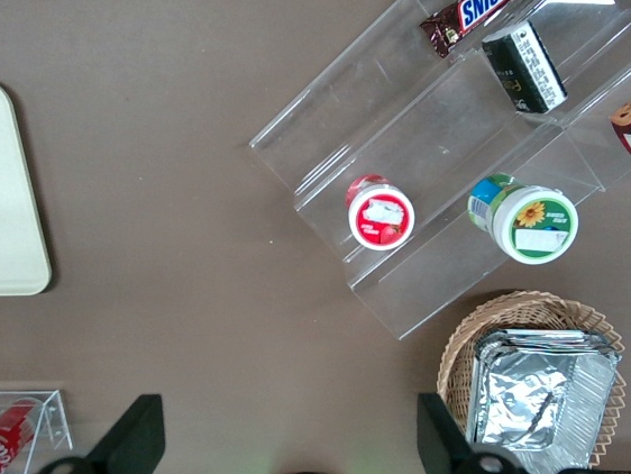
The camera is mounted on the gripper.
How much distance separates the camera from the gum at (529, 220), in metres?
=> approximately 0.299 metres
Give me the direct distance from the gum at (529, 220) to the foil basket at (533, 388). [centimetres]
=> approximately 32.8 centimetres
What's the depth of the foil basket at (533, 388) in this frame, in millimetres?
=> approximately 528 millimetres
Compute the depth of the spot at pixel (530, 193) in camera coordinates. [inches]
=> approximately 11.7 inches
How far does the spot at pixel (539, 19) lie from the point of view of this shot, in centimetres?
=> approximately 46.7 centimetres
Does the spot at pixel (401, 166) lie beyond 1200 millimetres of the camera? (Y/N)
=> N
